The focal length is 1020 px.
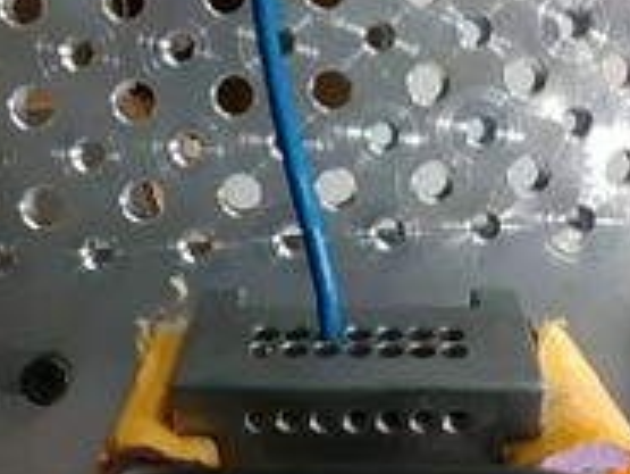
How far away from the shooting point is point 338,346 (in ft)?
0.385

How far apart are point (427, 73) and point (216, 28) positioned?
0.044m

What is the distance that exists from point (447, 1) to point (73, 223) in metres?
0.088

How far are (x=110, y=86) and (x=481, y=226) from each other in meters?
0.081

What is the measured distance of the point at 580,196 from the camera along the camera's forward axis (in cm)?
21.3

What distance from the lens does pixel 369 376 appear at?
0.112 meters

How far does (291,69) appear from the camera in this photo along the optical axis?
20.6 cm

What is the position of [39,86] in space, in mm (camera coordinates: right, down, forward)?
(-55, -30, 205)

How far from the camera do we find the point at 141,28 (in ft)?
0.671

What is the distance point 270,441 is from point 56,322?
112mm

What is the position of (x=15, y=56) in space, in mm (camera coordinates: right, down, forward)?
(-59, -36, 204)

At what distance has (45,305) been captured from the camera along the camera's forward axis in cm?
21.2

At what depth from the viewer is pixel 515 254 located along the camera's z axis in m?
0.214

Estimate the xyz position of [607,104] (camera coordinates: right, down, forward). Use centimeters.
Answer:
(6.0, -2.7, 21.0)

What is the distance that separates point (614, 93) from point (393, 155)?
0.156 feet

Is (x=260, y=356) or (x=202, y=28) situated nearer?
(x=260, y=356)

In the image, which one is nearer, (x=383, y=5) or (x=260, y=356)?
(x=260, y=356)

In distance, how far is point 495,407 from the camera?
0.110 meters

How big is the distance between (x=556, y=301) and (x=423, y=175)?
39 mm

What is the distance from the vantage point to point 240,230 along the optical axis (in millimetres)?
211

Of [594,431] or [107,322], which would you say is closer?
[594,431]
